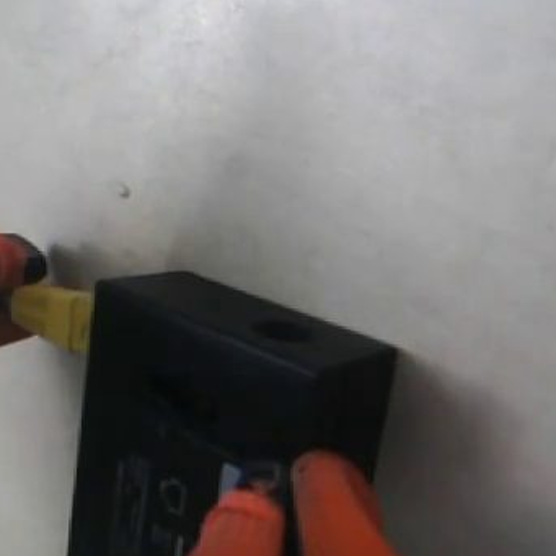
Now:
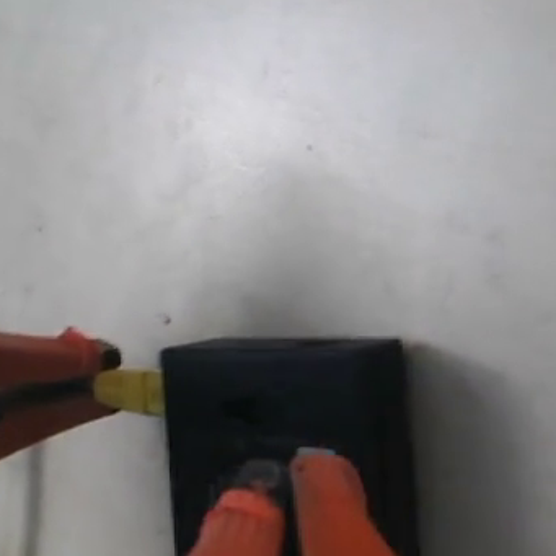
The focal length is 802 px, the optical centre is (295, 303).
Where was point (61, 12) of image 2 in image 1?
out of view
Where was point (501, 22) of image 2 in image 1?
out of view
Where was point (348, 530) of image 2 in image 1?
on the gripper
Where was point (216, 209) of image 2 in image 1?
[199, 34]
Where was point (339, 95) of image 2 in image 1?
out of view
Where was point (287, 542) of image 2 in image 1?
on the gripper
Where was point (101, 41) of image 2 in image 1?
out of view
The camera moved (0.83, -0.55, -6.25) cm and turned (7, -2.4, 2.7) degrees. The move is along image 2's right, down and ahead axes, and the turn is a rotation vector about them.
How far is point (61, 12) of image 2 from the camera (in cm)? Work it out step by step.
Match in image 1: out of view, so can't triangulate
Estimated depth ≈ 26.8 cm
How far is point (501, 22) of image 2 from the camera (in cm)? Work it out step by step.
Match in image 1: out of view, so can't triangulate
Estimated depth ≈ 16.7 cm
